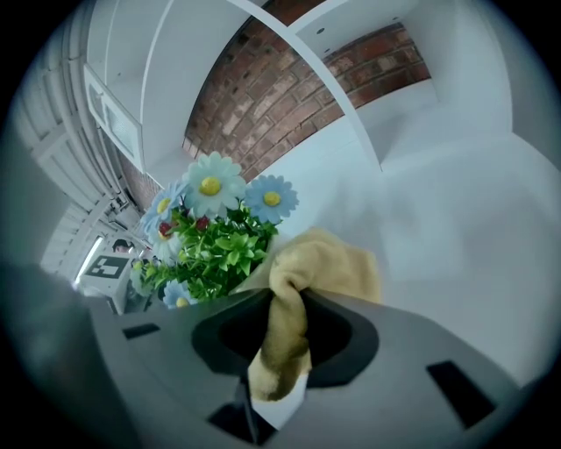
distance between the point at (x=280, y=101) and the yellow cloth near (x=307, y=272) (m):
0.552
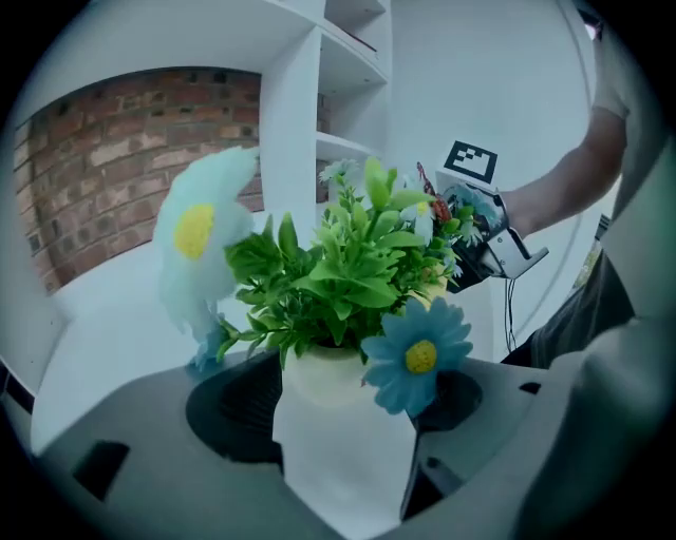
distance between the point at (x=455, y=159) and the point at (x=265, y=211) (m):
0.480
